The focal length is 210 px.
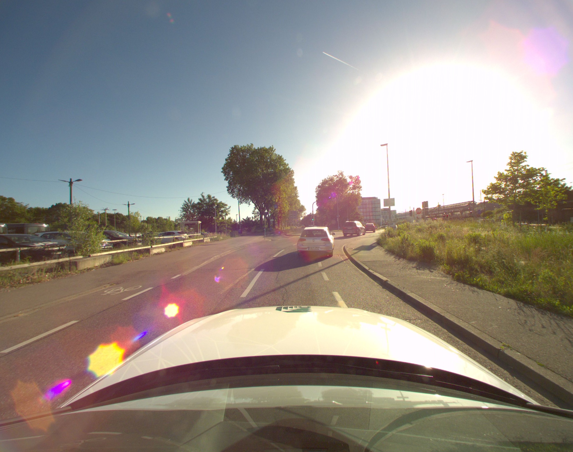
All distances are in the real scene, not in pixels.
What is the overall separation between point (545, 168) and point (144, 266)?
26.1 meters

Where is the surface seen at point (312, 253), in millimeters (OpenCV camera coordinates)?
(1025, 1307, 9931)

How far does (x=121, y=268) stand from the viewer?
873 cm

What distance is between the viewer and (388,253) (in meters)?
9.68

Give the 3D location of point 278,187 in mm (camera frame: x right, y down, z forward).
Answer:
(-2970, -9080, 53389)

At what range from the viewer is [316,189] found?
2986 inches

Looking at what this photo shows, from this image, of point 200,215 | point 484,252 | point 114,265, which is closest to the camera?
point 484,252

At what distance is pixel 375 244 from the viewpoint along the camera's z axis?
13342 mm

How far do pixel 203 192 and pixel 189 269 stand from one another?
28.1 meters

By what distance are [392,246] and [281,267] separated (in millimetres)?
5700

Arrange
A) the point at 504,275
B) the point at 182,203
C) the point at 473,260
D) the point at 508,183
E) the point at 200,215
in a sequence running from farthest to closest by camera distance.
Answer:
the point at 200,215 → the point at 182,203 → the point at 508,183 → the point at 473,260 → the point at 504,275

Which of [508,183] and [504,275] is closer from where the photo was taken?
[504,275]

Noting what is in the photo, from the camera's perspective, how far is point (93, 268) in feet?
28.2

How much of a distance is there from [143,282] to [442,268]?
9006 mm

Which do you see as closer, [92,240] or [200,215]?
[92,240]

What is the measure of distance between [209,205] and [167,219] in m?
50.5

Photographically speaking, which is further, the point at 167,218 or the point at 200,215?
the point at 167,218

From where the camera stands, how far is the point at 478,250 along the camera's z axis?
7644mm

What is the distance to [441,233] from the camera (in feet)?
41.3

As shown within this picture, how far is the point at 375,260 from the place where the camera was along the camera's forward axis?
27.1 ft

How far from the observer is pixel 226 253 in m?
13.1

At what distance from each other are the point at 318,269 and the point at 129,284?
6.07 metres

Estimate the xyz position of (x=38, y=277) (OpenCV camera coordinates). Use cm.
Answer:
(-800, 166, 680)
